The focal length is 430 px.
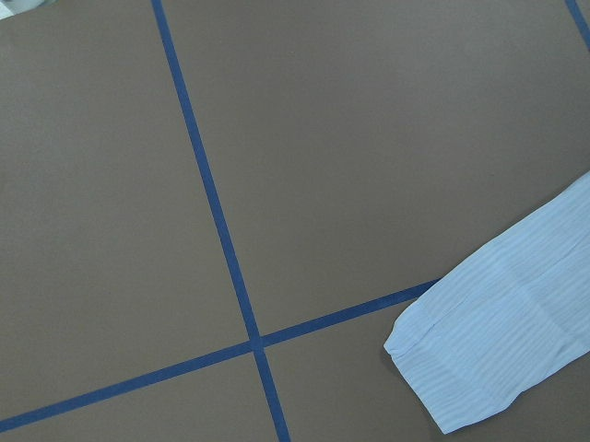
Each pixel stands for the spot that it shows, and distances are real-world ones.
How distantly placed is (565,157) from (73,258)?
18.72 inches

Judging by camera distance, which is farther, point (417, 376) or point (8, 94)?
point (8, 94)

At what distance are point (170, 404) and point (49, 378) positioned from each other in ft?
0.376

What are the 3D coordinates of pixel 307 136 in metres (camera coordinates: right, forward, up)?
(0.012, 0.418, 0.085)

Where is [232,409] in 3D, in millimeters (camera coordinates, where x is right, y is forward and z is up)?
(-55, 378, -164)

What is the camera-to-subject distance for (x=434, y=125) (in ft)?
1.359

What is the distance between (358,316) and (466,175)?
0.168 m

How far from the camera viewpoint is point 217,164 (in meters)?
0.417

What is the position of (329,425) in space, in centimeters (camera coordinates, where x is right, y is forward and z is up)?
(3.0, 37.3, -17.6)

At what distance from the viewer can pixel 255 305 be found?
1.288ft

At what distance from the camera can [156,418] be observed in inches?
14.94

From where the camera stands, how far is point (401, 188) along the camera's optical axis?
0.405 metres

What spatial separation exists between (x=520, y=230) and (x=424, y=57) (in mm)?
192

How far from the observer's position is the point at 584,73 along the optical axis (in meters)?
0.417

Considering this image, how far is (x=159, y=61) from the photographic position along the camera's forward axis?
17.20 inches

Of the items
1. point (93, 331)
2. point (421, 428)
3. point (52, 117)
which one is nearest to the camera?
point (421, 428)

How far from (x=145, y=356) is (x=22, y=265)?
0.149 metres

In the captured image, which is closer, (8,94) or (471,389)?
(471,389)

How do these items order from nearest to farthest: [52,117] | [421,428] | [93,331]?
[421,428] < [93,331] < [52,117]

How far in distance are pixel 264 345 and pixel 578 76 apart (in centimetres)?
39.8

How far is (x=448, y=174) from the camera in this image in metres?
0.406

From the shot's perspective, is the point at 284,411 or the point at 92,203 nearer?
the point at 284,411

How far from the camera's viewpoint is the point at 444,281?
1.268 ft
